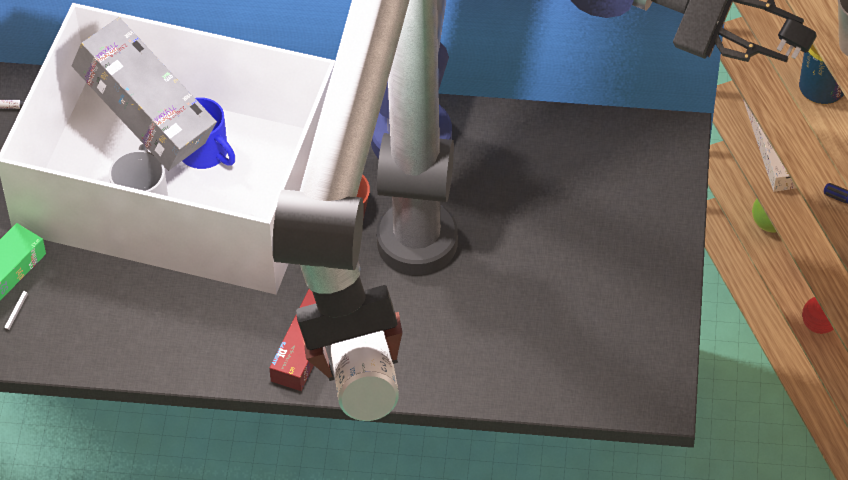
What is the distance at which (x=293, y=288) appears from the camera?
3.893m

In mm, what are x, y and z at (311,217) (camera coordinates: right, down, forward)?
(-132, -26, 3217)

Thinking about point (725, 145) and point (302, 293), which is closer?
point (302, 293)

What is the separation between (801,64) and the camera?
434.0cm

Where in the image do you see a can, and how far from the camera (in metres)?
(365, 377), 3.315 metres

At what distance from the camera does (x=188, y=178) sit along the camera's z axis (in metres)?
4.006

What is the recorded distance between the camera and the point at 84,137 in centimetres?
405.3

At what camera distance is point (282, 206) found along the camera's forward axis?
126.96 inches

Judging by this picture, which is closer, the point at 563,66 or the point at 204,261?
the point at 204,261

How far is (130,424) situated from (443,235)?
3.483 ft

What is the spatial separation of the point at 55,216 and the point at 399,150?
0.527 metres

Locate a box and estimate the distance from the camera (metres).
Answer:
[143,93], 3.846 metres

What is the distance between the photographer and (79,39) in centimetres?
403.9

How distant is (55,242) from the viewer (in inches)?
155.30

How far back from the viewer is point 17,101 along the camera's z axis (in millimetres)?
4082

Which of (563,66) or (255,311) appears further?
(563,66)

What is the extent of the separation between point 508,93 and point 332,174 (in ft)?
3.583

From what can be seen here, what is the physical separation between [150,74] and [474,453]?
1.144 metres

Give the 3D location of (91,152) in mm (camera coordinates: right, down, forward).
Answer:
(-489, -129, 4037)
